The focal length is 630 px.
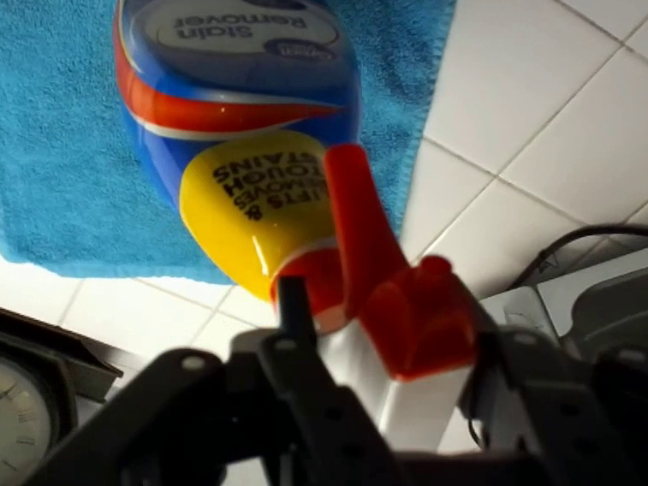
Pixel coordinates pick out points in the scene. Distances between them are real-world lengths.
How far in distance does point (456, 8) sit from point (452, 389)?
294 mm

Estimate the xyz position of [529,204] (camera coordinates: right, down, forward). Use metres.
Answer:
(0.148, -0.028, 0.475)

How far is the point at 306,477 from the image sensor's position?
9.1cm

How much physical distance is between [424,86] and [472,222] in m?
0.124

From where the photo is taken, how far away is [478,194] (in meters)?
0.468

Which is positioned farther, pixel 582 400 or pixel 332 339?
pixel 332 339

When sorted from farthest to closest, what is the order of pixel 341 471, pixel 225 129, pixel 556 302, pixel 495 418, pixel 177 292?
pixel 177 292 → pixel 556 302 → pixel 225 129 → pixel 495 418 → pixel 341 471

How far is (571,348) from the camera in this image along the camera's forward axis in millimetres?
450

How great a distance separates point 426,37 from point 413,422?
29.2 cm

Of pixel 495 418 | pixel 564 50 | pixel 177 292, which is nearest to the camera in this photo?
pixel 495 418

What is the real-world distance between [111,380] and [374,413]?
452mm

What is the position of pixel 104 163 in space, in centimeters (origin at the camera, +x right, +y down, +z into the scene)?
(-15.4, -5.6, 42.9)

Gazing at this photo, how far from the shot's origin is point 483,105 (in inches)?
16.58

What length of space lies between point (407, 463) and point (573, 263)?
1.488 feet

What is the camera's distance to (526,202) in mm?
475

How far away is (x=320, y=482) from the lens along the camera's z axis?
8.4 cm

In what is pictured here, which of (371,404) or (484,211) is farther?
(484,211)

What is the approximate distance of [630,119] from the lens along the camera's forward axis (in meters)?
0.436

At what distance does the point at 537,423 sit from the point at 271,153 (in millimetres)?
145

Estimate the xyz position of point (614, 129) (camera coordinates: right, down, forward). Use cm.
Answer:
(19.1, -7.6, 44.1)

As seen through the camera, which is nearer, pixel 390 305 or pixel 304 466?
pixel 304 466

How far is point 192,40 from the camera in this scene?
0.248m

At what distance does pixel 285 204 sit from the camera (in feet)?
0.669
